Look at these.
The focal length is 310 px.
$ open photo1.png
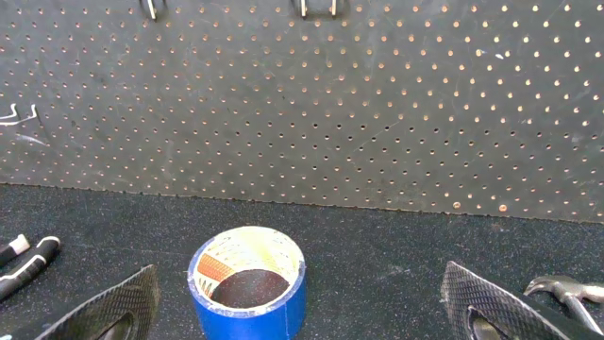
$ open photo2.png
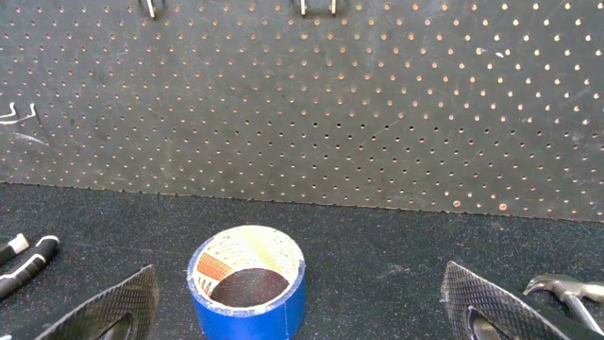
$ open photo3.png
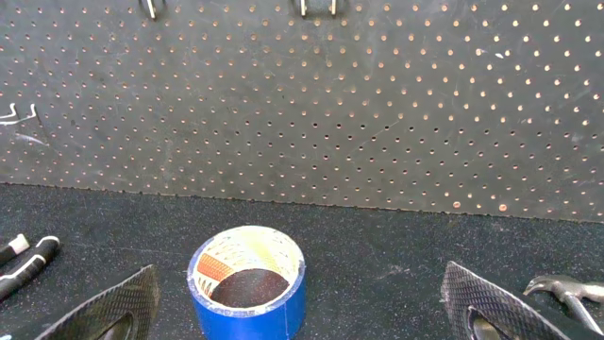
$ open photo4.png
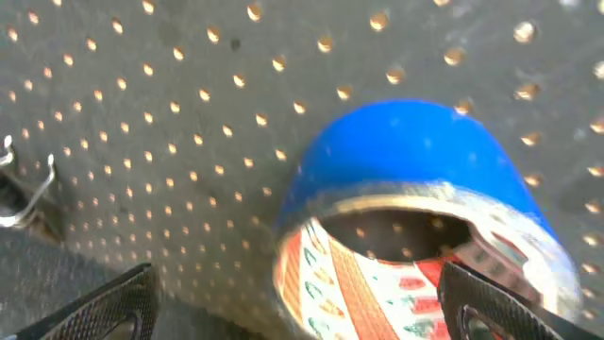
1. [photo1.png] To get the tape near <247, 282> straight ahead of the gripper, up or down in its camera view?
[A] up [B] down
B
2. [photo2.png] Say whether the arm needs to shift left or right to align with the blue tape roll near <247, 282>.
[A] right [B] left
B
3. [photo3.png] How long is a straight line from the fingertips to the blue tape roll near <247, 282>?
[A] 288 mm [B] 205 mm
B
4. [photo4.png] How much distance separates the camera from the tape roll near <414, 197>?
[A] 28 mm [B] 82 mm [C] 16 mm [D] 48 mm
B
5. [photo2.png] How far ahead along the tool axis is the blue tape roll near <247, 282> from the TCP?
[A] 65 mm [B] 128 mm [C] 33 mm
B
